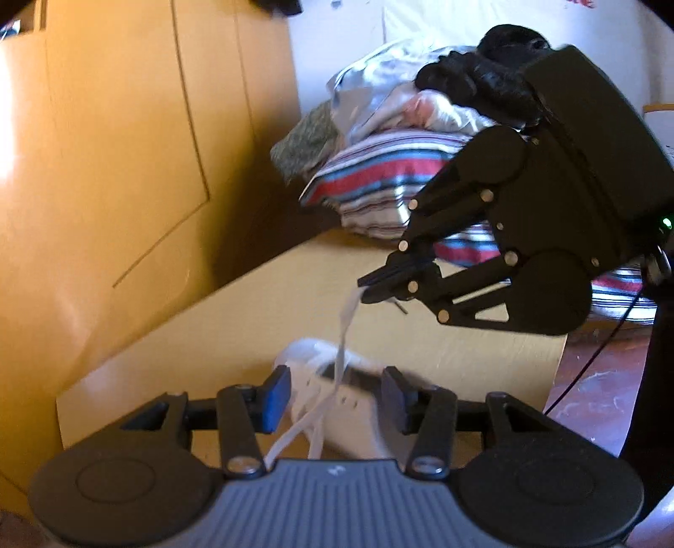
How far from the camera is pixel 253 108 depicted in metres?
1.03

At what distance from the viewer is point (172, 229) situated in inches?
25.64

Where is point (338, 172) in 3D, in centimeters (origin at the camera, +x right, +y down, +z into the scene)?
(0.3, -22.7, 54.3)

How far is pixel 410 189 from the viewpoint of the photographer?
1.700 feet

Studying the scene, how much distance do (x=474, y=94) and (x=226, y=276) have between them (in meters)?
0.82

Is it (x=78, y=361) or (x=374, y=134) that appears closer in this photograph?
(x=78, y=361)

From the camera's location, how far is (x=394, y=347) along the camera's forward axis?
1.294 feet

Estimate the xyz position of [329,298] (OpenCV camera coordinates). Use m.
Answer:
(-0.012, 0.001, 0.492)

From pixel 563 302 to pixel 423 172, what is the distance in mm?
468

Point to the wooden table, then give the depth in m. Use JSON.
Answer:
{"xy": [236, 321], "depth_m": 0.467}

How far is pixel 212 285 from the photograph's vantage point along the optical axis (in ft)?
2.75

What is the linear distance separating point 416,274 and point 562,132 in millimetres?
106

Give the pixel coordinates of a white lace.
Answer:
[346,325]

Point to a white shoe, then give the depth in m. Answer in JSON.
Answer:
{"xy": [312, 371], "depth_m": 0.283}

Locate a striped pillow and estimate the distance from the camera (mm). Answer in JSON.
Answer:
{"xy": [379, 177], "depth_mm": 519}

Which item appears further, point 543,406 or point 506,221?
point 543,406

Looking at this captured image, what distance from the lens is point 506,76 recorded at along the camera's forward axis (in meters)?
0.44

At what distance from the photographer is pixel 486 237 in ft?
1.82

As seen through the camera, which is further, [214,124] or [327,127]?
[327,127]

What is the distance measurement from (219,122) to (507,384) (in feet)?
3.21

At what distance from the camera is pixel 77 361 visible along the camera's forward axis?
15.42 inches
